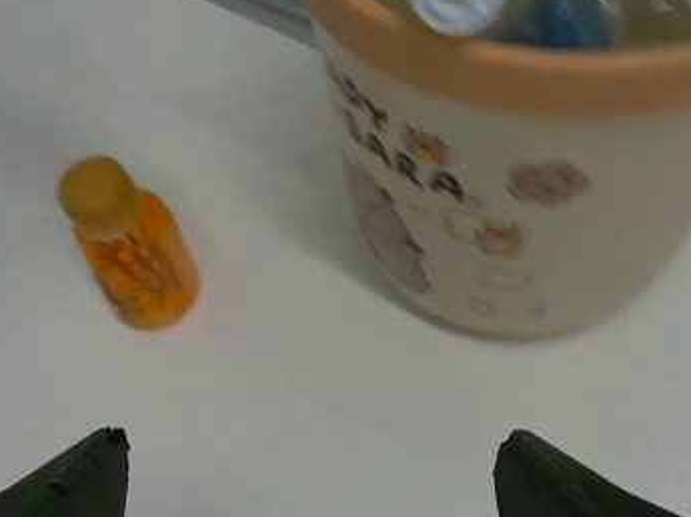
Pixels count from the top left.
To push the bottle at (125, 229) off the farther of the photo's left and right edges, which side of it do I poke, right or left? Left
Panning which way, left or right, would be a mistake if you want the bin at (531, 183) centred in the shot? Left
